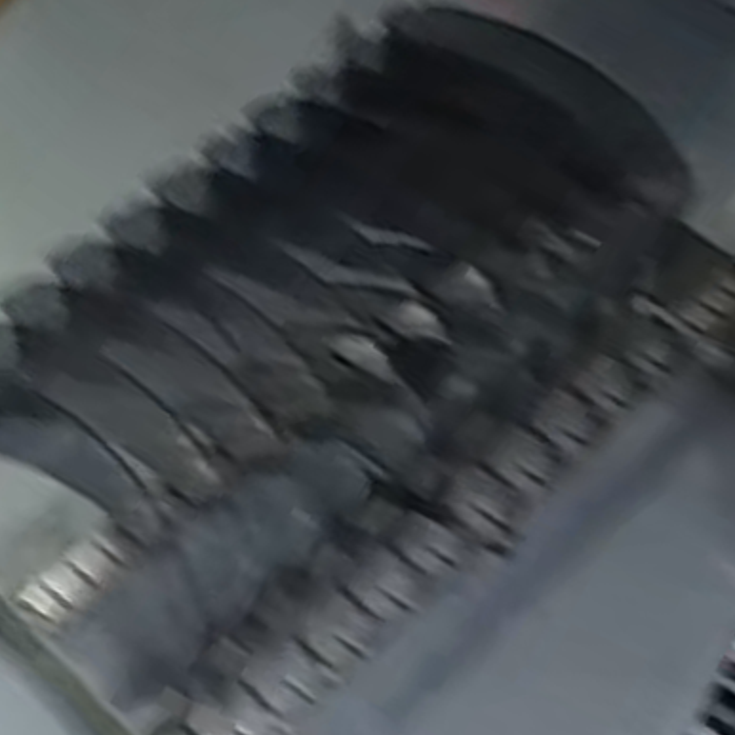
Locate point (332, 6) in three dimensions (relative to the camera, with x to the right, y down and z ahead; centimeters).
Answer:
(-1.9, -19.1, 79.9)

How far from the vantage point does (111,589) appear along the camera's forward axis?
544 mm

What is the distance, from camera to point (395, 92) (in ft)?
1.920

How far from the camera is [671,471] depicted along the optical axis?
738mm

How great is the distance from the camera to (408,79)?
0.588 m

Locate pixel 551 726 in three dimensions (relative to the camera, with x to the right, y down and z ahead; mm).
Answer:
(67, 133, 567)

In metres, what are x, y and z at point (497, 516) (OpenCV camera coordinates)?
(0.048, 0.055, 0.561)

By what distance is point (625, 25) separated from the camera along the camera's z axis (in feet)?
2.629

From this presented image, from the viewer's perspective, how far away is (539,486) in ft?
1.864

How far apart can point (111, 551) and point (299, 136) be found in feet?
0.561

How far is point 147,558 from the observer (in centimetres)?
55.0

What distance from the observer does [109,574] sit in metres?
0.546

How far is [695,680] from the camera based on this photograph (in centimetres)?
57.0
